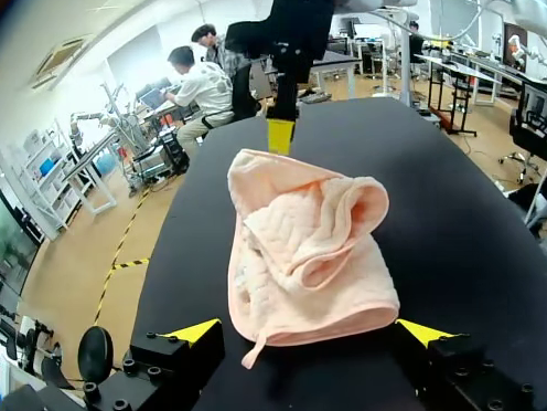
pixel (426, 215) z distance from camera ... 305 millimetres
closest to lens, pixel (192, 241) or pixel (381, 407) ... pixel (381, 407)
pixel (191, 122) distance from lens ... 1890 millimetres
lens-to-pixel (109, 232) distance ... 2044 millimetres
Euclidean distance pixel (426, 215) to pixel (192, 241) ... 397 millimetres
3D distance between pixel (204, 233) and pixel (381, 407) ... 377 millimetres
